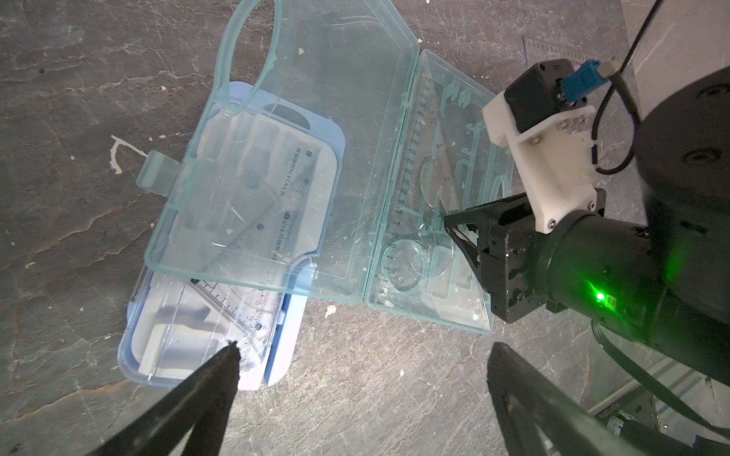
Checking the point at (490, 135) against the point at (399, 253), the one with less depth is the point at (490, 135).
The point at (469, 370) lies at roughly eleven inches from the camera.
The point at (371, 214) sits ten inches from the camera.
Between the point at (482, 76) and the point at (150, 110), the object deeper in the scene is the point at (482, 76).
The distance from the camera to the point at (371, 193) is ten inches.
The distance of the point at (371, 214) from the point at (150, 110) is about seven inches.
